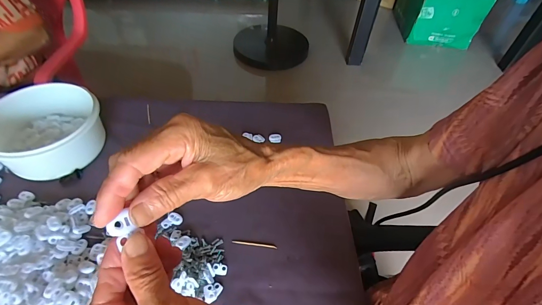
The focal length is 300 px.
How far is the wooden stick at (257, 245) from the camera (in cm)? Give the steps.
Opposite edges: (231, 241), (276, 247)
True span: about 6.4 cm
Apparent span = sqrt((276 - 231)^2 + (247 - 241)^2) = 45 px
Depth = focal length * true span / apparent span = 300 * 6.4 / 45 = 42.7 cm
